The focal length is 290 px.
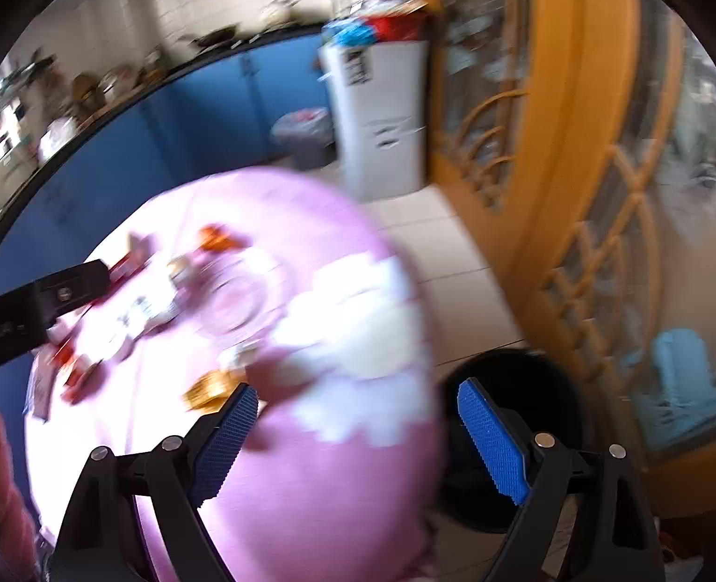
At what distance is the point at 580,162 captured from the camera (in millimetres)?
394

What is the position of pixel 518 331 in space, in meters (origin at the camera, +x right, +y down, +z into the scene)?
(0.503, 0.122, 0.791)

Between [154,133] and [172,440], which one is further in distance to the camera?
[154,133]

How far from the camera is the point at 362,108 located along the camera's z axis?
89.2cm

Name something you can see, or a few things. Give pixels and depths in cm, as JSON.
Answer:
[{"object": "black bin", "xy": [533, 385], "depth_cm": 31.5}, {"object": "tissue", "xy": [149, 312], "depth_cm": 19.6}]

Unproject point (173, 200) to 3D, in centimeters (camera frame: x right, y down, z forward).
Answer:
(-26.4, -13.4, 33.5)

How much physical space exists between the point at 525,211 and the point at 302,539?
787 mm

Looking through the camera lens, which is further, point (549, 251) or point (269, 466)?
point (549, 251)

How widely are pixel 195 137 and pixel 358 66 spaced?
3.633 ft

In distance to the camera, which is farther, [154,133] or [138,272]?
[154,133]

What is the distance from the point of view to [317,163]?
1427mm

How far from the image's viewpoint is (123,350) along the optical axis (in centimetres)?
19.7

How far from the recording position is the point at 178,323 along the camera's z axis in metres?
0.212

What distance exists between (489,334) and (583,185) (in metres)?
0.528

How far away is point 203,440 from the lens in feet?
0.222

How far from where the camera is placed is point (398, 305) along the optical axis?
7.68 inches

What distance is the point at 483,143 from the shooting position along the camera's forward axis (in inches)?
29.21

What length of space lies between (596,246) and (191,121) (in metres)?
1.840
